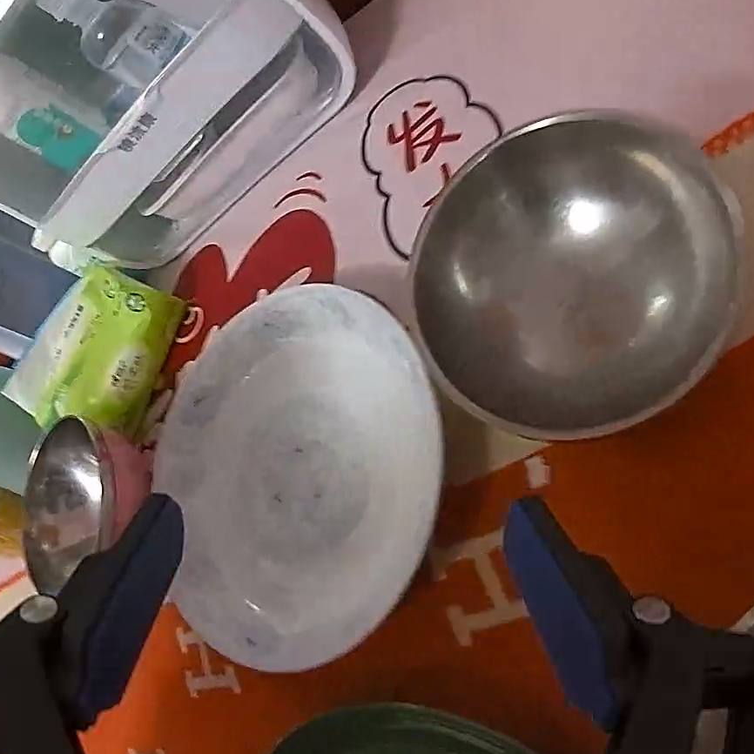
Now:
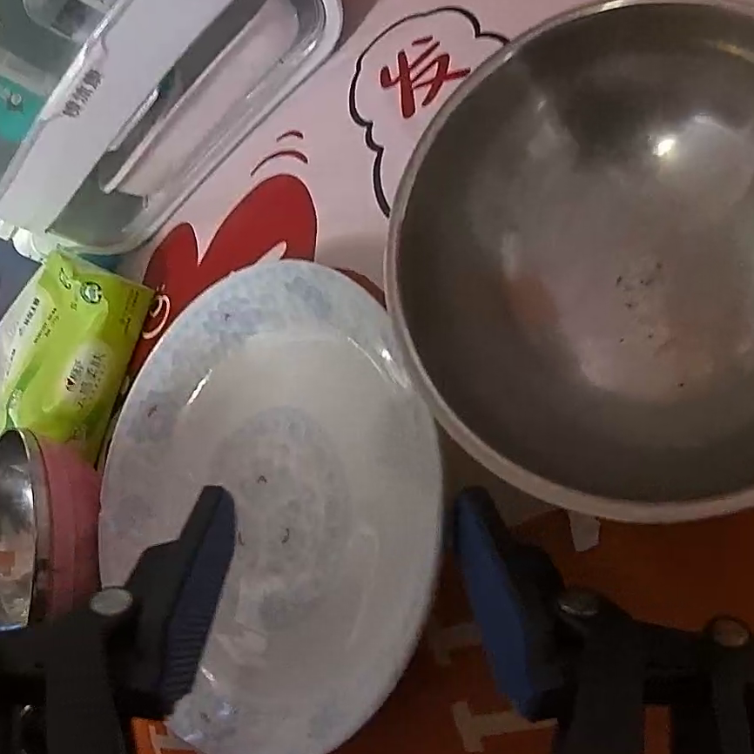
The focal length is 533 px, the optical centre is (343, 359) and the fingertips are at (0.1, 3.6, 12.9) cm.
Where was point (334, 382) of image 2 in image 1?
[357, 376]
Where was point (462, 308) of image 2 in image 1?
[454, 323]
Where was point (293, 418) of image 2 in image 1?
[323, 403]
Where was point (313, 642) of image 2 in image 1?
[338, 570]
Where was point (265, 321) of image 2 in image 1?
[300, 330]
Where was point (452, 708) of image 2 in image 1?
[447, 610]
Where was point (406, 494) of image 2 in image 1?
[416, 456]
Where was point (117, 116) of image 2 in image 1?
[165, 153]
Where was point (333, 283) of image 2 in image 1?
[357, 302]
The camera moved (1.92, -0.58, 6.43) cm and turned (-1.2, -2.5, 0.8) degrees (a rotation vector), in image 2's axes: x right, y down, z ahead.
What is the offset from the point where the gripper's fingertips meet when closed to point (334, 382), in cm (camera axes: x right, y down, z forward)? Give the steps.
Match in image 1: (357, 376)
Lens distortion: small
With the camera's turn undone = (357, 376) rotated by (1.2, 2.5, -0.8) degrees = (380, 364)
Parallax in x = 380 - 334 = 46 px
Pixels from centre = 380 - 343 = 37 px
Depth = (focal length * move right - pixels from centre * move ahead) / parallax = (533 * 1.92 - 37 * 6.43) / 46 = (1023.36 - 237.91) / 46 = 785.45 / 46 = 17.1 cm
Right of the camera = (x - centre x) * depth / focal length = (334 - 343) * 17.1 / 533 = -0.3 cm
Down from the camera = (y - centre y) * depth / focal length = (382 - 359) * 17.1 / 533 = 0.7 cm
Offset = (right, down, depth) - fingertips = (-0.3, 0.7, 17.1) - (0.1, 3.6, 12.9) = (-0.4, -2.9, 4.2) cm
Between the fingers? no
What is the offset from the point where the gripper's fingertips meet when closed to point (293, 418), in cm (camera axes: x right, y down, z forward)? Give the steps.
Match in image 1: (323, 403)
Lens distortion: small
With the camera's turn undone = (323, 403) rotated by (1.2, 2.5, -0.8) degrees = (347, 392)
Parallax in x = 347 - 293 = 54 px
Pixels from centre = 347 - 343 = 4 px
Depth = (focal length * move right - pixels from centre * move ahead) / parallax = (533 * 1.92 - 4 * 6.43) / 54 = (1023.36 - 25.72) / 54 = 997.64 / 54 = 18.5 cm
Right of the camera = (x - centre x) * depth / focal length = (293 - 343) * 18.5 / 533 = -1.7 cm
Down from the camera = (y - centre y) * depth / focal length = (418 - 359) * 18.5 / 533 = 2.0 cm
Offset = (right, down, depth) - fingertips = (-1.7, 2.0, 18.5) - (0.1, 3.6, 12.9) = (-1.8, -1.6, 5.6) cm
Between the fingers? no
